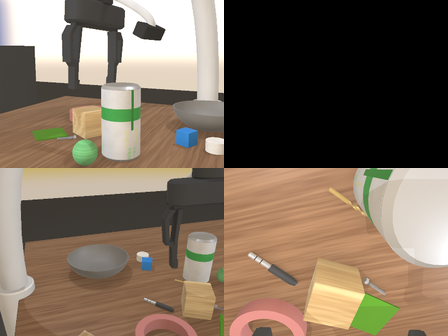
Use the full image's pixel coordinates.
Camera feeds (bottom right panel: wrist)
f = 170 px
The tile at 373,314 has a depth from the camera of 263 millimeters.
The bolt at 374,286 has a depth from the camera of 237 millimeters.
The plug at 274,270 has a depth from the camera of 218 millimeters.
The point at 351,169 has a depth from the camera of 179 millimeters.
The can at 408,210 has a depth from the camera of 76 millimeters.
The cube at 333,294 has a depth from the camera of 180 millimeters.
